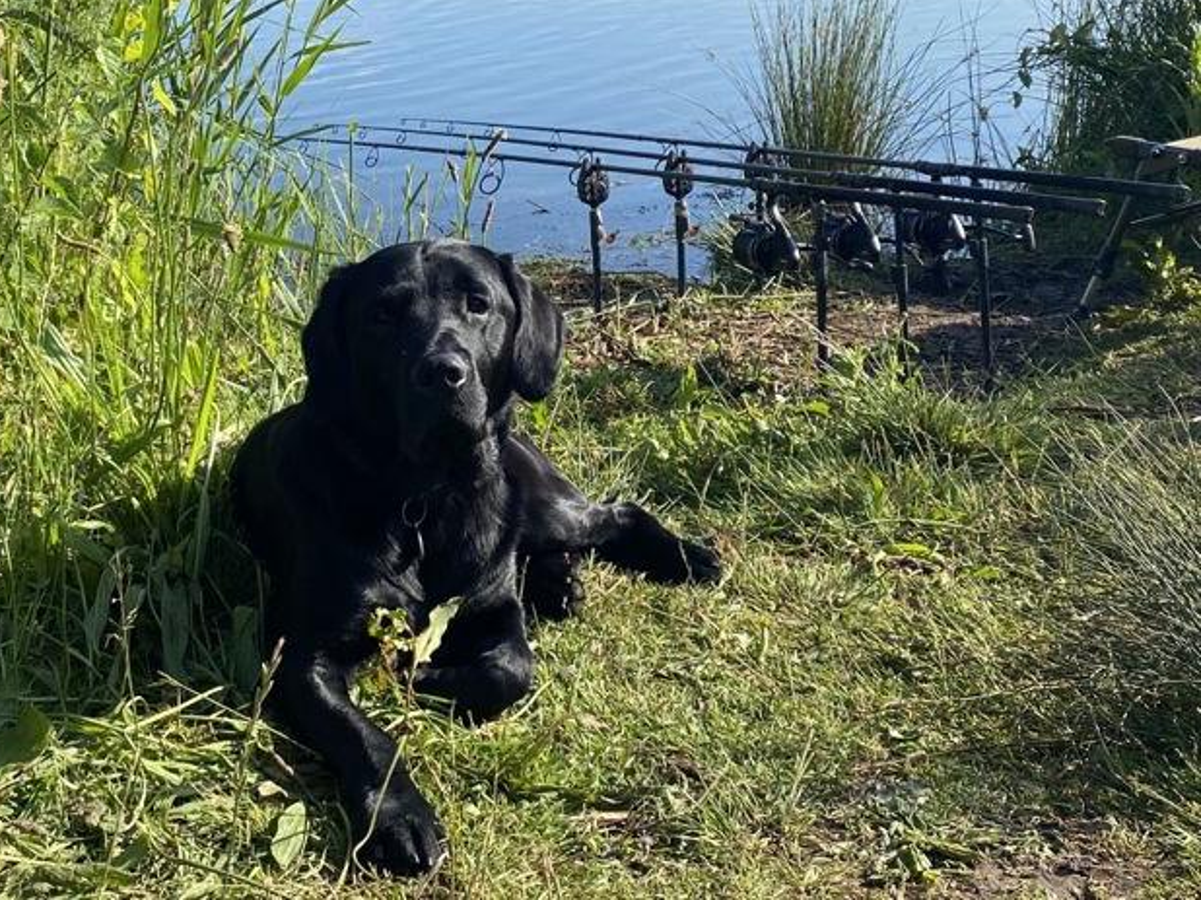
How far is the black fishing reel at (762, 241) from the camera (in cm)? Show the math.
Edges: (759, 199), (795, 271)
Real size ≈ 32.0 cm
Size in the image = √((795 − 759)² + (271 − 199)²) = 80 px
Focal length ≈ 1640 px
Depth = focal length × real size ÷ size in the image = 1640 × 32.0 ÷ 80 = 656.0 cm
